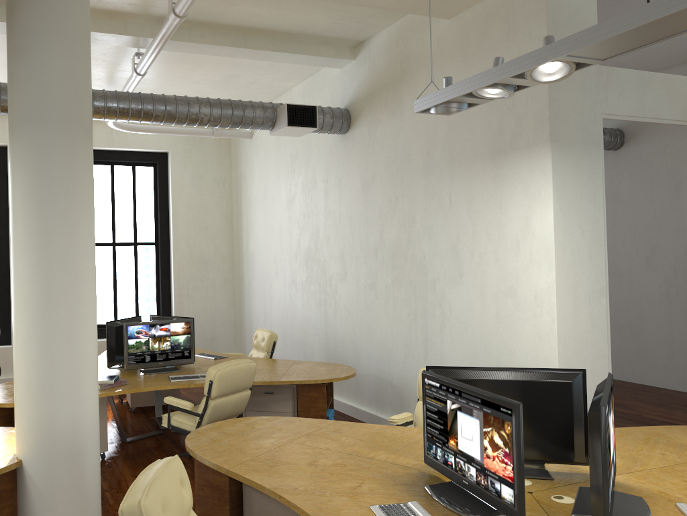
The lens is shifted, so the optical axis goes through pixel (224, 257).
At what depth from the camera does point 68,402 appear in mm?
3592

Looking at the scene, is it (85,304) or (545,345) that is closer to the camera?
(85,304)

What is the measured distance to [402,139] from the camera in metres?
6.28

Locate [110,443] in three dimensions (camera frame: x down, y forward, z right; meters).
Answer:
(1.99, 6.39, -1.23)

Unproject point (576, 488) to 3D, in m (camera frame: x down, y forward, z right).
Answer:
(1.14, 2.95, 1.74)

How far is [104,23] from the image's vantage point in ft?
20.0

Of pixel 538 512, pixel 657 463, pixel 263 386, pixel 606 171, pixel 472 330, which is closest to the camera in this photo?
pixel 538 512

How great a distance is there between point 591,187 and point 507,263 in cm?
86

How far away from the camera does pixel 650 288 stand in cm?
851

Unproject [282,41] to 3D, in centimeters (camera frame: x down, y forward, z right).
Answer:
(-246, 679, 66)

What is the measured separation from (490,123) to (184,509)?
166 inches

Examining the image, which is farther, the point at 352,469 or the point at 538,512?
the point at 352,469

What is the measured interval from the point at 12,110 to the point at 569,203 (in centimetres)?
414

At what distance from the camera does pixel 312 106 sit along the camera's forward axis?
6761 mm

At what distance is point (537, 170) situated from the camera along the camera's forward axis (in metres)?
4.71

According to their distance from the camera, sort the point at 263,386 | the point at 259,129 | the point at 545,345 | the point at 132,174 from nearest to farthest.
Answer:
the point at 545,345 < the point at 263,386 < the point at 259,129 < the point at 132,174

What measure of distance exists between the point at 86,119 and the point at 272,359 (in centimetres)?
421

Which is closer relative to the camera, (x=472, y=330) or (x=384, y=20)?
(x=472, y=330)

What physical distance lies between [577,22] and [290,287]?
509cm

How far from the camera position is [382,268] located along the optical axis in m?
6.68

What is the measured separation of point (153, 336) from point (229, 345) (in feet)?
15.3

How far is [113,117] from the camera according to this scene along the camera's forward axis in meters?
6.32

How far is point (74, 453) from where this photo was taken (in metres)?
3.60
